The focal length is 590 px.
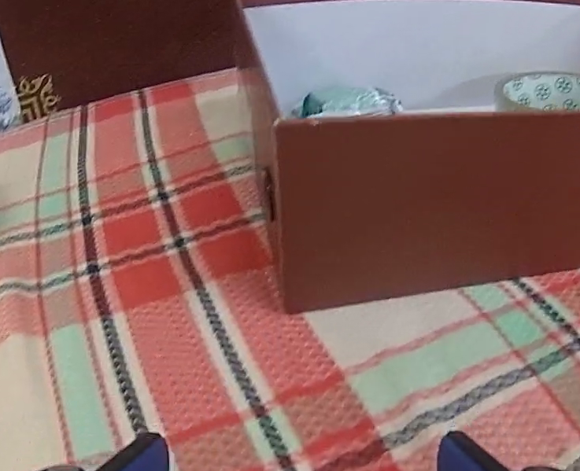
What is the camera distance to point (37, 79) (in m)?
0.464

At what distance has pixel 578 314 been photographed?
262 mm

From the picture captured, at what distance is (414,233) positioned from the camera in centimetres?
25.3

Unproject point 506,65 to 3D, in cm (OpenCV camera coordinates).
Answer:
(15.8, -12.9, 40.2)

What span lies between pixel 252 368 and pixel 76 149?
0.245 metres

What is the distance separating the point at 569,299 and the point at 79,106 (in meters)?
0.419

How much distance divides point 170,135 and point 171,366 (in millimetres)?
205

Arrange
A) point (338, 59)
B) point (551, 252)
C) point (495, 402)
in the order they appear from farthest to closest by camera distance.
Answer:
point (338, 59) > point (551, 252) > point (495, 402)

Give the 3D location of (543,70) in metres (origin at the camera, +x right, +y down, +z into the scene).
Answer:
(0.191, -0.131, 0.407)

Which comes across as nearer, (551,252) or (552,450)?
(552,450)

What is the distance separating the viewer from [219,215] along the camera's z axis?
341 mm

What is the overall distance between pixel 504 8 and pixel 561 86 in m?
0.067

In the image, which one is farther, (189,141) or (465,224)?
(189,141)

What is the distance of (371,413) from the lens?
0.228 meters

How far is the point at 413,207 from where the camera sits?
24.1 cm

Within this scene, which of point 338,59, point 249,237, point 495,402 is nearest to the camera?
point 495,402

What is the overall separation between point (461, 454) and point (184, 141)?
324 millimetres

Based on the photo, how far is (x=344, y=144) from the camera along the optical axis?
21.5cm

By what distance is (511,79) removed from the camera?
14.50 inches

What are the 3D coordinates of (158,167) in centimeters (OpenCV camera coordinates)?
(-8.7, -4.6, 38.1)

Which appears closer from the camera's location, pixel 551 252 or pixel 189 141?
pixel 551 252

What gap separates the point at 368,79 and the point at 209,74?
0.564ft

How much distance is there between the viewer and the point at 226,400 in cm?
23.9
